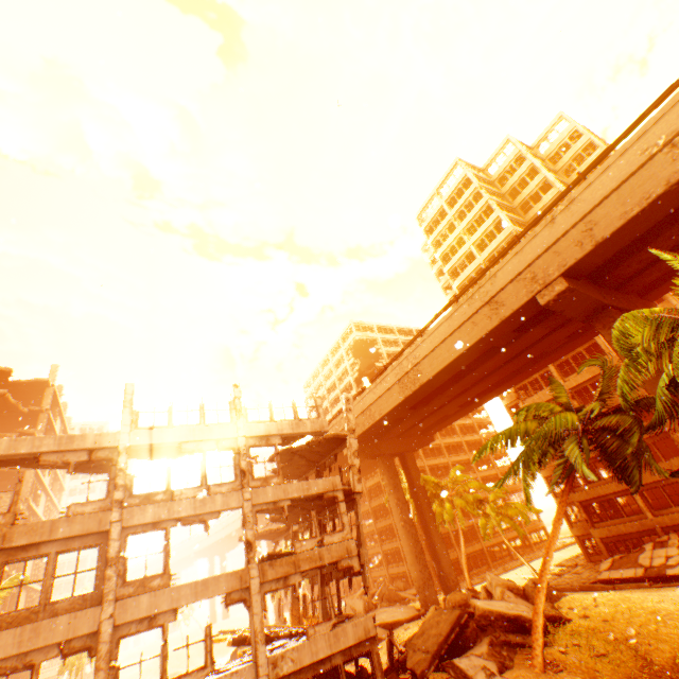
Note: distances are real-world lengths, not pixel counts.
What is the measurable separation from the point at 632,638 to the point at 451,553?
32.9 m

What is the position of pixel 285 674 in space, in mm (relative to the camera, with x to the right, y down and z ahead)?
(-2013, 12578, 12758)

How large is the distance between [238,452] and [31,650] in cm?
869

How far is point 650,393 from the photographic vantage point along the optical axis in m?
17.0

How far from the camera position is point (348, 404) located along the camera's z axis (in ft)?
71.0

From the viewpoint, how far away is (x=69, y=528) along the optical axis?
40.5 ft

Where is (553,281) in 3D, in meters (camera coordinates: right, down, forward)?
(11.36, -3.07, 18.05)

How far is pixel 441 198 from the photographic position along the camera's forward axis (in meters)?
49.2

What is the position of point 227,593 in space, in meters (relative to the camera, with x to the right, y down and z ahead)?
(-4.40, 10.00, 13.36)

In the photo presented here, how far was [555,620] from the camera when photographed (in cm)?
1688

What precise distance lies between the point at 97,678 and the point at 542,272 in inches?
968

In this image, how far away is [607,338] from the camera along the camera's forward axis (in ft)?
61.6

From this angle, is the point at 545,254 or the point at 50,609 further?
the point at 545,254

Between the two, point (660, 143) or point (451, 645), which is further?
point (451, 645)

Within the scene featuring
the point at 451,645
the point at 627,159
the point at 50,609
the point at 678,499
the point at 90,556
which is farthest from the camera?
the point at 90,556

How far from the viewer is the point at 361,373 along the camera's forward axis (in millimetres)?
62281

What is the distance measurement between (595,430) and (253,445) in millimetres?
14938

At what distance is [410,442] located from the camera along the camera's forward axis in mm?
37781

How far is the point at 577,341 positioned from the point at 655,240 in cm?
1062

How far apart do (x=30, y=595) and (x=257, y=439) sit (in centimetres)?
4045

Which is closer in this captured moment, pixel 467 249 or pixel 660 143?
pixel 660 143

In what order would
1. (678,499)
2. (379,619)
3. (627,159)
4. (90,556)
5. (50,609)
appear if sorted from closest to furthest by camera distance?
(50,609) < (627,159) < (379,619) < (678,499) < (90,556)

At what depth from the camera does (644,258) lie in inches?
722
